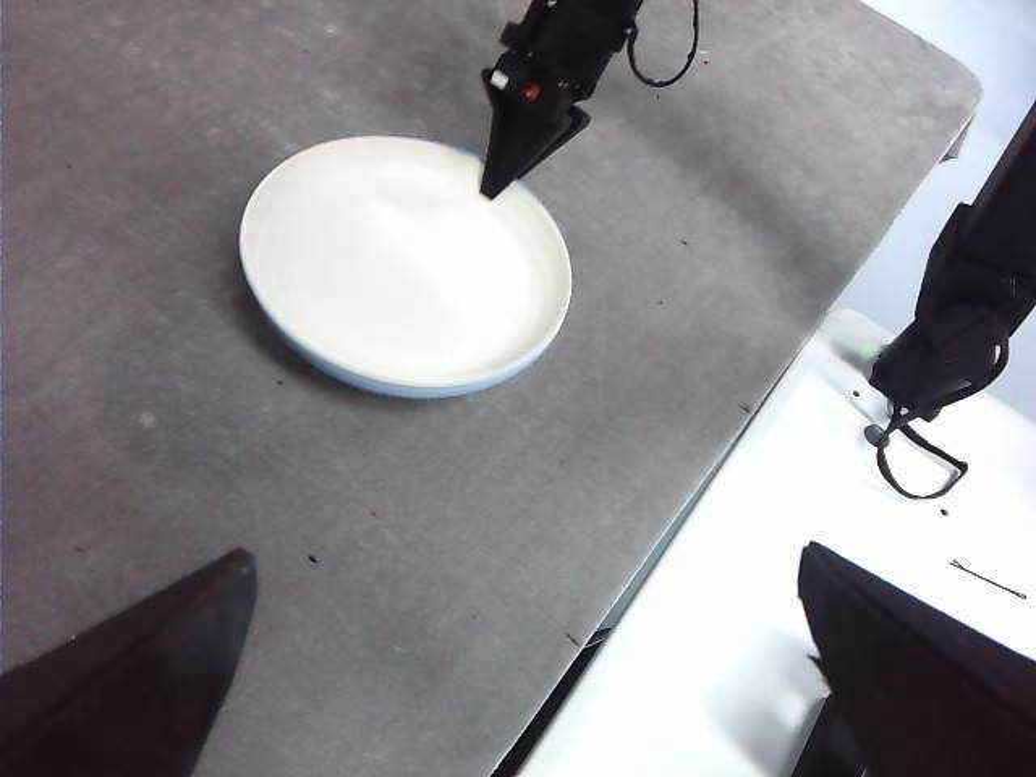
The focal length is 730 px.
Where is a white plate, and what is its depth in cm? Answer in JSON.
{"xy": [397, 267], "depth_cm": 52.3}
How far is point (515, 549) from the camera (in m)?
0.450
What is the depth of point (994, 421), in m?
0.572
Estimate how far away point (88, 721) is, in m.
0.082
